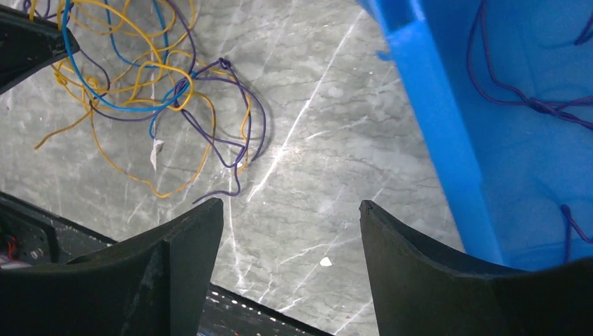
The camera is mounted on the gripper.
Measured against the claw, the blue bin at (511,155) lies right.
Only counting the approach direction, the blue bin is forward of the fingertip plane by 1.4 inches.
